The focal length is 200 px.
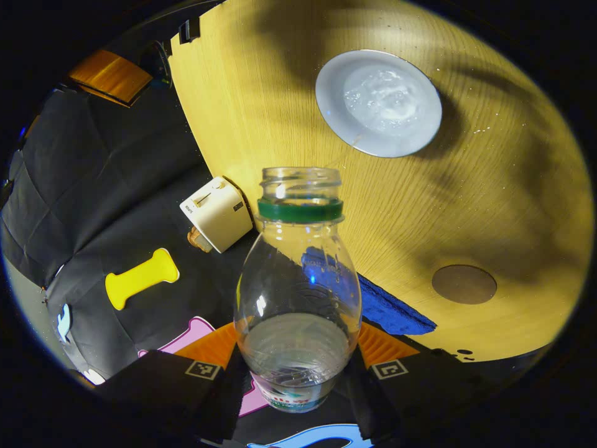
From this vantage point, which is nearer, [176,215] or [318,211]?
[318,211]

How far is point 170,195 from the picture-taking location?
1.565ft

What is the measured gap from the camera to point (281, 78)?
17.1 centimetres

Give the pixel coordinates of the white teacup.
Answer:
(378, 102)

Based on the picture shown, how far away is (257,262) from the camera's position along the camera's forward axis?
8.4 centimetres

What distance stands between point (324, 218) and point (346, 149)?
0.17 meters

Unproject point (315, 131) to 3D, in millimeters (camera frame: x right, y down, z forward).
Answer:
(22, -131, 221)

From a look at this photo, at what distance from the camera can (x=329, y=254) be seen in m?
0.08

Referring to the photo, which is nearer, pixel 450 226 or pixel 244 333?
pixel 244 333

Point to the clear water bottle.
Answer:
(297,298)

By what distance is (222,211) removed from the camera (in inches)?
17.61

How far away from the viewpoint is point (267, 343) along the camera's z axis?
0.07 metres

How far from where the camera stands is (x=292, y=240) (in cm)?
8.0

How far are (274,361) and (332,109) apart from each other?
0.18m

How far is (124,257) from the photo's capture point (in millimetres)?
365

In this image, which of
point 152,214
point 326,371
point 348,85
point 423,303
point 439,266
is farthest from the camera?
point 152,214

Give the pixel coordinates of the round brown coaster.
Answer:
[464, 284]

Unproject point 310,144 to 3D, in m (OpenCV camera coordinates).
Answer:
(0.017, -0.121, 0.246)

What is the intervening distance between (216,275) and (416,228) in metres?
0.47
